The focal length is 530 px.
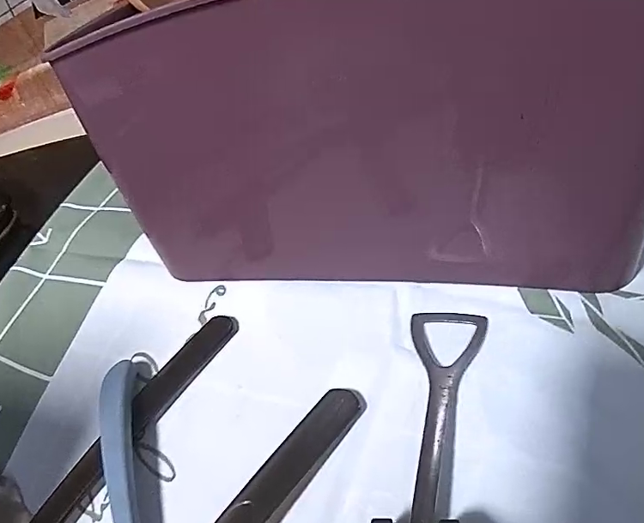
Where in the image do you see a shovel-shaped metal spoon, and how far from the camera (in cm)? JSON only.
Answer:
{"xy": [439, 409], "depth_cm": 14.1}

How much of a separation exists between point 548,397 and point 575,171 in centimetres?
6.3

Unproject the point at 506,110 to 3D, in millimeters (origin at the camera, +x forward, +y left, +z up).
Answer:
(123, -43, 40)

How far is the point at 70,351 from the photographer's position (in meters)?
0.205

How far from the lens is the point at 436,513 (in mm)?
119

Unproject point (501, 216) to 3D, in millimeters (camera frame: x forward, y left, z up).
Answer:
(147, -51, 14)

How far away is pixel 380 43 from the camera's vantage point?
120 millimetres

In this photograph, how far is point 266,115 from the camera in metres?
0.144

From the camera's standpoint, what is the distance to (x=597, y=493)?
11.0cm

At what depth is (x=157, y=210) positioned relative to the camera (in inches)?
7.28

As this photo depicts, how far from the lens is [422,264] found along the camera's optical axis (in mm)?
169

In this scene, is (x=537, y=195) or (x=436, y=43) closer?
(x=436, y=43)

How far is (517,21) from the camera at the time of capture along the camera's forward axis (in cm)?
10.6

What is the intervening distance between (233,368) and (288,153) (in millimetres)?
72

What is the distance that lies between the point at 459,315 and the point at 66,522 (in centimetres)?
14.8

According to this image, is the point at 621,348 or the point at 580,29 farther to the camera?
the point at 621,348

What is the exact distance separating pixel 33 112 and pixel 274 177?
0.466 m

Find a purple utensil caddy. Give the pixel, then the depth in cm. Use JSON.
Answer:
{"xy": [383, 119], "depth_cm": 13.6}

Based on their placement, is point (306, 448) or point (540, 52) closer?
point (540, 52)
